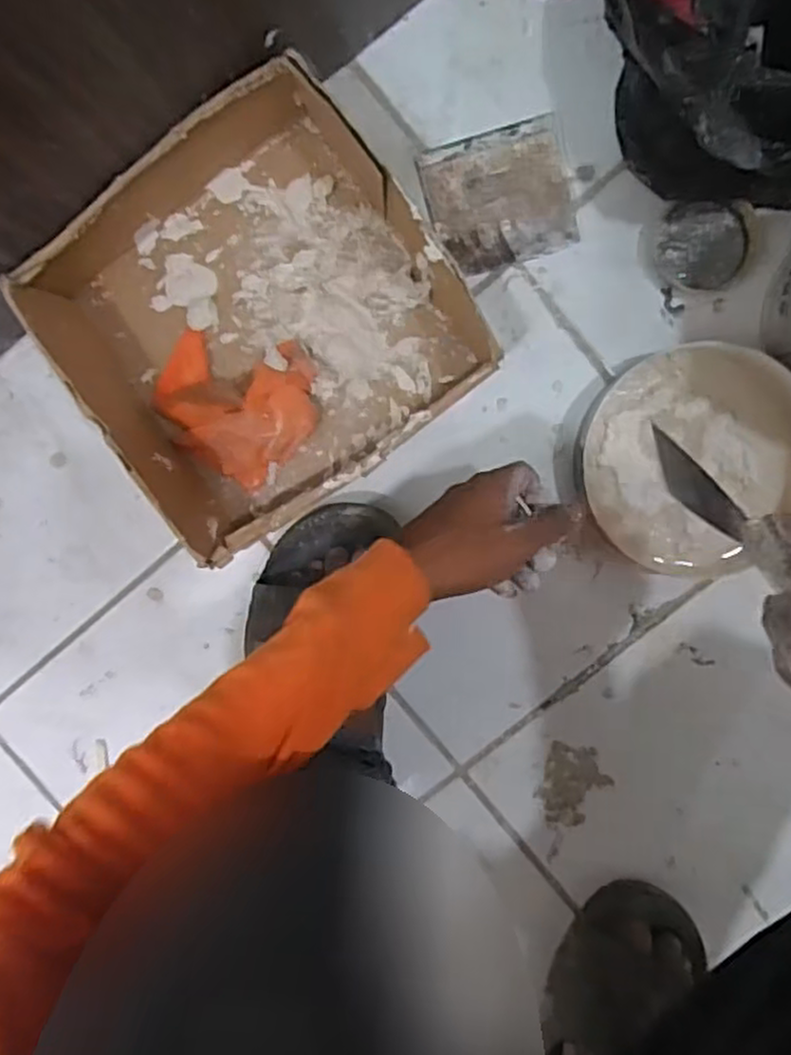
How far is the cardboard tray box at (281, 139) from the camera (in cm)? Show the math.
Edges: (142, 154), (371, 473)
True span ≈ 29.7 cm
Span in the image = √((371 − 142)² + (473 − 154)²) = 393 px
Focal length ≈ 740 px
Depth = focal length × true span / span in the image = 740 × 29.7 / 393 = 55.9 cm
